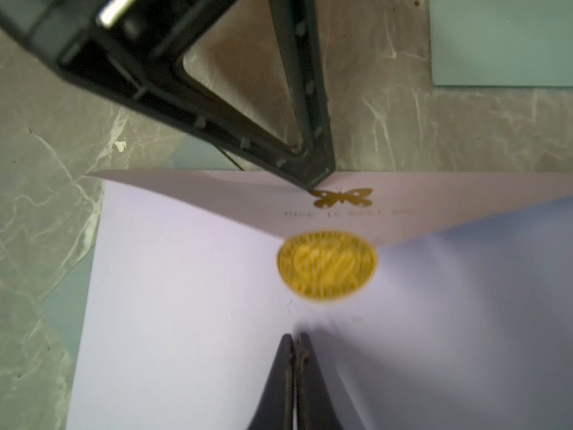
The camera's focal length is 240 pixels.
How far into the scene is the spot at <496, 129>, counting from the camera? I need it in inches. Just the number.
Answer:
4.2
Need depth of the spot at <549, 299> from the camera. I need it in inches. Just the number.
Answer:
3.6
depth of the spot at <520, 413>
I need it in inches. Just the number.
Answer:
3.4
